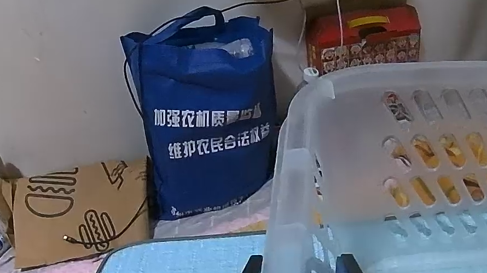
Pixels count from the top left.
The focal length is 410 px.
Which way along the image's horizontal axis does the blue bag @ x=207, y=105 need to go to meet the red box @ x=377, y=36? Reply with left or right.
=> right
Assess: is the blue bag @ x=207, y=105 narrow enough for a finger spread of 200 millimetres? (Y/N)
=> N
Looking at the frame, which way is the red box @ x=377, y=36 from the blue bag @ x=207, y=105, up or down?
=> up
